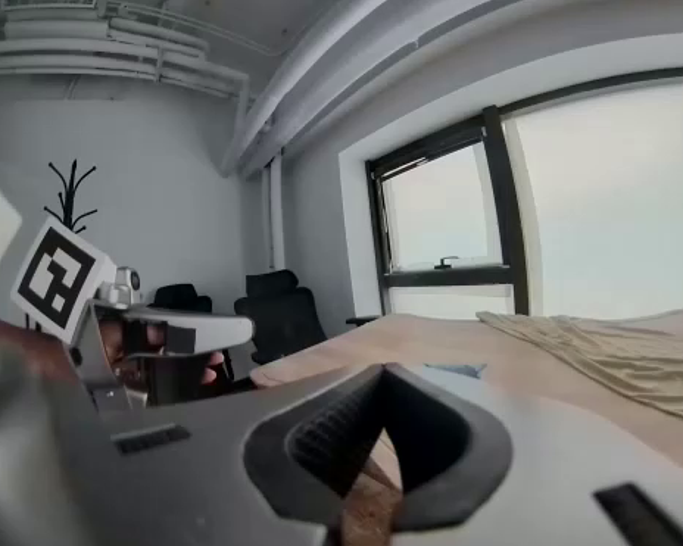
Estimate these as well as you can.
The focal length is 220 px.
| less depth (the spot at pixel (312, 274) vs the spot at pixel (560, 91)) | The spot at pixel (560, 91) |
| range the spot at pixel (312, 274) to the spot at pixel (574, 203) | 1.75 meters |
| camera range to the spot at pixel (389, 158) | 1.43 meters |
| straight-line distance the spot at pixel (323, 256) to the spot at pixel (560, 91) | 1.78 meters |
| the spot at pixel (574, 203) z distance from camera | 0.68 meters |
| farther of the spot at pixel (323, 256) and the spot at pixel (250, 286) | The spot at pixel (323, 256) |
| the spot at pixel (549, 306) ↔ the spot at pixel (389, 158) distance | 1.39 meters |
